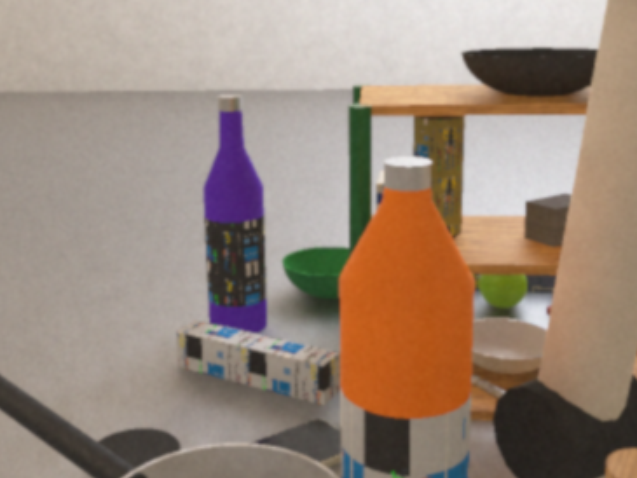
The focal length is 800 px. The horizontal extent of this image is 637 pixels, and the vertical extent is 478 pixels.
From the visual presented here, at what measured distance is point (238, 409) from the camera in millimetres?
845

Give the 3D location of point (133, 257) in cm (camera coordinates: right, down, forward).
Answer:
(-31.1, 3.0, 133.9)

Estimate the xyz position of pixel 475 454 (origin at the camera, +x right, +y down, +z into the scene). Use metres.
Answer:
(0.145, 0.199, 0.762)

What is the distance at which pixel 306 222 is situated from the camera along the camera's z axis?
1537mm

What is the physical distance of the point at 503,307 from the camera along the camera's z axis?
43.33 inches

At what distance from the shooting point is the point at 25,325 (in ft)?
3.488

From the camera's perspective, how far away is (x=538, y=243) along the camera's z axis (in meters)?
0.838

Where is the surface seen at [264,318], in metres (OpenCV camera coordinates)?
(-0.070, 0.102, 1.042)

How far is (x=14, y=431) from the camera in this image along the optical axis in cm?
80.4

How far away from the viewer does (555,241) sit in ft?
2.701

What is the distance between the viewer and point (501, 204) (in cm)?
164.7

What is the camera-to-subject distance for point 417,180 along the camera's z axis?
1.643 ft

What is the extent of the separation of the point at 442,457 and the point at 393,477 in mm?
34
